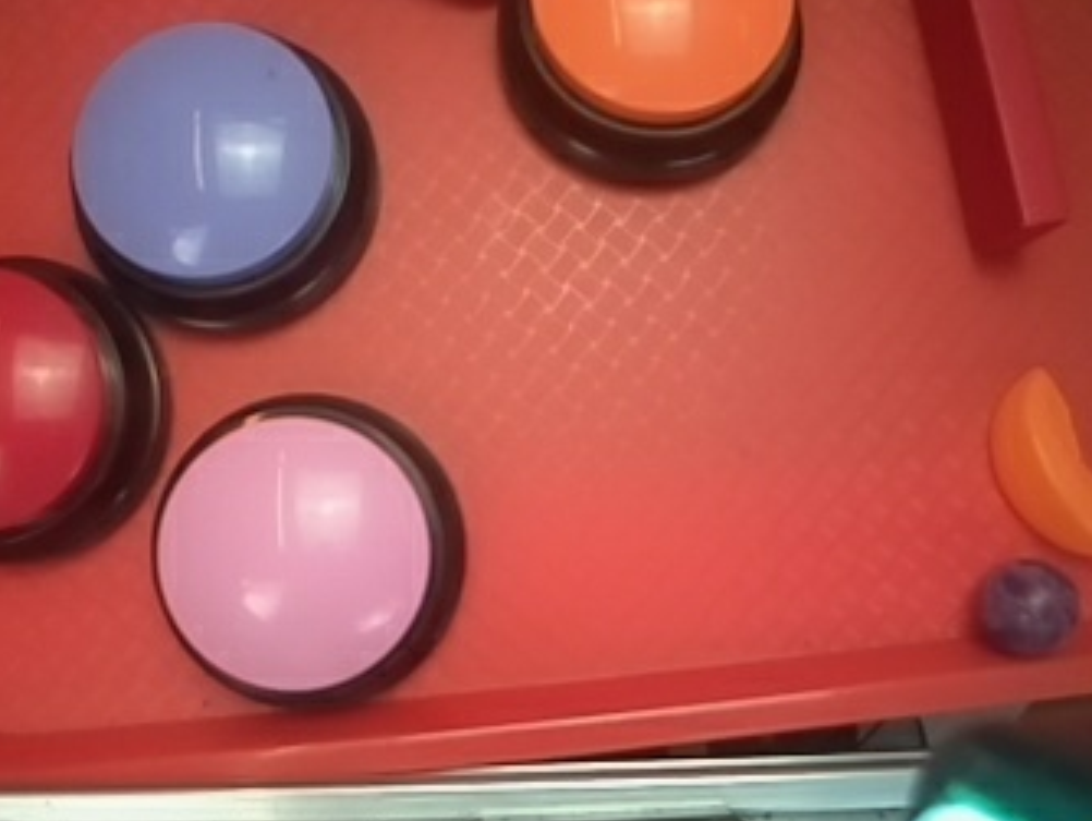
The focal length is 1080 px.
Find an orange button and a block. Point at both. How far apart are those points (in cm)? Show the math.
Orange button: at (658, 11), depth ≈ 28.2 cm
Block: at (982, 83), depth ≈ 29.4 cm
Offset across the image ≈ 9.3 cm
Depth offset = 29.4 - 28.2 = 1.2 cm
Total distance = √(offset across the image² + depth offset²) = √(9.3² + 1.2²) = 9.4 cm
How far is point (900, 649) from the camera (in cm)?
30.6
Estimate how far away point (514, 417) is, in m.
0.309
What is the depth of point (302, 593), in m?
0.278
